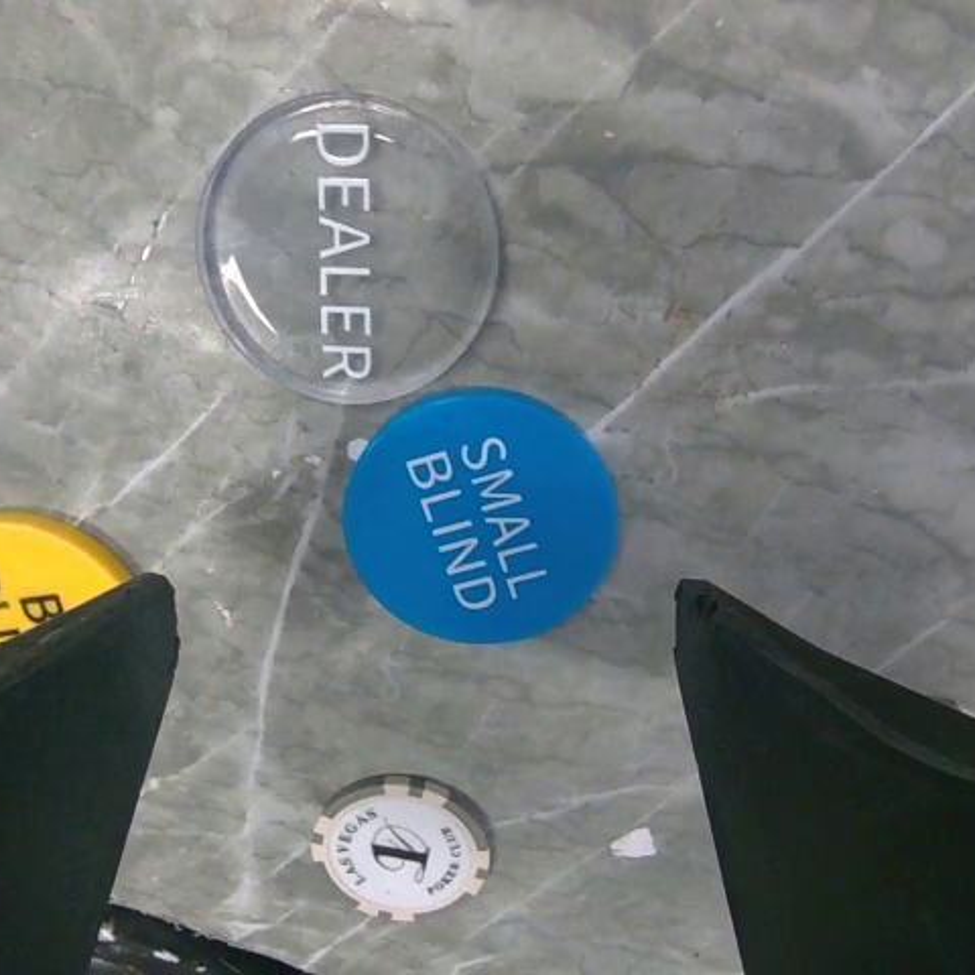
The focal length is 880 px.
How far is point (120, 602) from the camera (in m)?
0.126
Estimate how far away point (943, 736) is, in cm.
8.0
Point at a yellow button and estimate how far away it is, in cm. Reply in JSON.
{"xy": [17, 567], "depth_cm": 17.1}
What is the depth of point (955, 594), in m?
0.166
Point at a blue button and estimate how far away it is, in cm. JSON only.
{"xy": [478, 496], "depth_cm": 15.9}
